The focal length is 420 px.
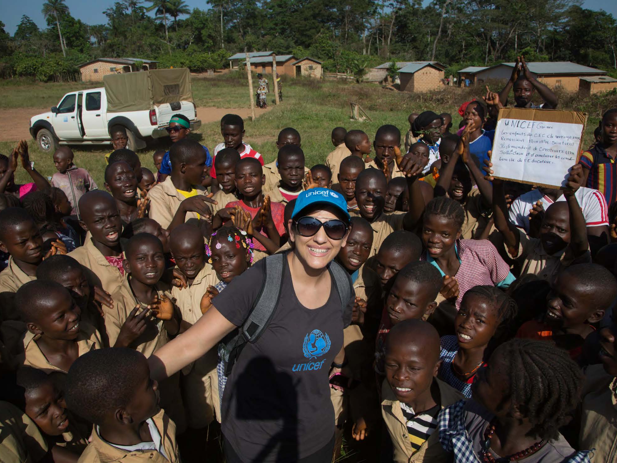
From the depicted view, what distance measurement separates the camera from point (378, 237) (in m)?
3.70

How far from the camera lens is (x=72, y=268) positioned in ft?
9.05

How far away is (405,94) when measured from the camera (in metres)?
28.2

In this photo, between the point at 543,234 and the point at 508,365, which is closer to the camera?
the point at 508,365

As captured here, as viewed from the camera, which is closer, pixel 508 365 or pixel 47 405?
pixel 508 365

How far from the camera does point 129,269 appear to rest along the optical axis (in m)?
3.05

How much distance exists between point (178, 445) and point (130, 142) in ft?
35.3

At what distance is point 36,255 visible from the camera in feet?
10.5

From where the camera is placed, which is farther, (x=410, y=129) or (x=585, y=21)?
(x=585, y=21)

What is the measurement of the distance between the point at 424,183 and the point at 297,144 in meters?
2.67

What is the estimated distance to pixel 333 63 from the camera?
45.7m

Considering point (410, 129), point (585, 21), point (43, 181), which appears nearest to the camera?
point (43, 181)

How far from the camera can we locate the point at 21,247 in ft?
10.4

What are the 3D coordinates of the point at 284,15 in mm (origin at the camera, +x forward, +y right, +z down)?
(69349, -3913, -35331)

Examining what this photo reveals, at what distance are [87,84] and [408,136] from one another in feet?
118

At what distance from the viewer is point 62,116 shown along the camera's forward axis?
1268cm

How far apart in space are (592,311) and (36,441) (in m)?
3.07

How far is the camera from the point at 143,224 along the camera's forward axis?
3651mm

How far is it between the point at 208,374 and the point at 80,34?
7414 cm

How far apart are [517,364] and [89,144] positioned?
14.2 m

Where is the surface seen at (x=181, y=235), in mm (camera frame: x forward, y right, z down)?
(3166, -949, 31)

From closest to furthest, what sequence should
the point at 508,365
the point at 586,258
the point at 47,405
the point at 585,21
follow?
the point at 508,365 → the point at 47,405 → the point at 586,258 → the point at 585,21

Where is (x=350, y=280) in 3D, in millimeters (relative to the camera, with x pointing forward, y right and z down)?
(2119, 208, 244)
